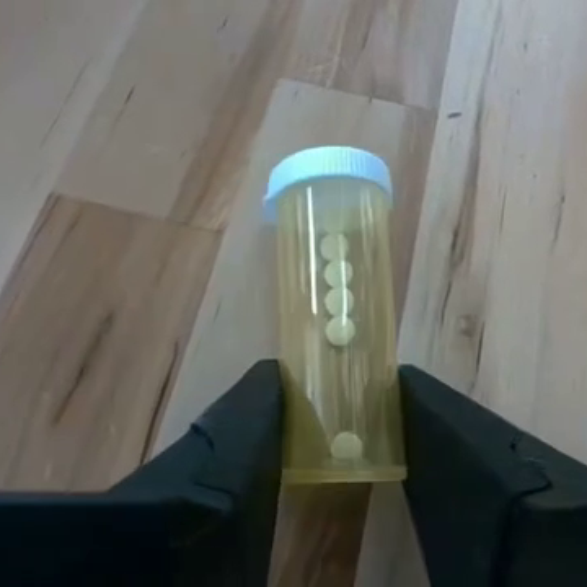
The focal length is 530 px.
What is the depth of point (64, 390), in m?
0.105
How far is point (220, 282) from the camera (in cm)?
11.5
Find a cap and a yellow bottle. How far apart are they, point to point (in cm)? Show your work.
Cap: at (322, 162), depth ≈ 10.9 cm
Yellow bottle: at (330, 193), depth ≈ 11.0 cm
Gap in the image plane ≈ 0.7 cm
Depth gap = 11.0 − 10.9 = 0.1 cm
Total distance = √(gap in the image plane² + depth gap²) = √(0.7² + 0.1²) = 0.7 cm
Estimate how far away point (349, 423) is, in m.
0.097
